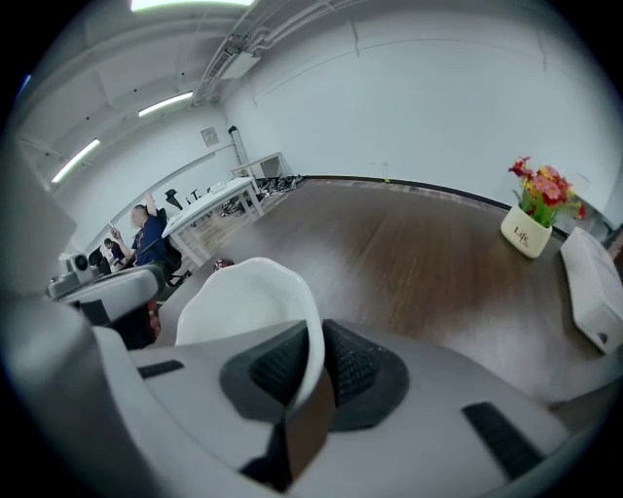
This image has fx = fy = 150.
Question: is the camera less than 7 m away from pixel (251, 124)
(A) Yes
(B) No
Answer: A

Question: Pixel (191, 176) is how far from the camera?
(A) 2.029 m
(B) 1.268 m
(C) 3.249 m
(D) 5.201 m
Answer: C

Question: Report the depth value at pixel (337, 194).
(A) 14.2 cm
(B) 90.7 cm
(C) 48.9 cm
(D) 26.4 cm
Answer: C

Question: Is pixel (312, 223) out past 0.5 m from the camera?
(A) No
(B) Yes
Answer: A

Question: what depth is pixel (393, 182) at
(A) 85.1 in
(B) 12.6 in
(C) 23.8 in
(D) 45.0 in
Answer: A

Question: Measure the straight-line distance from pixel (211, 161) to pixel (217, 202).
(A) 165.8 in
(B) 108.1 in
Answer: A

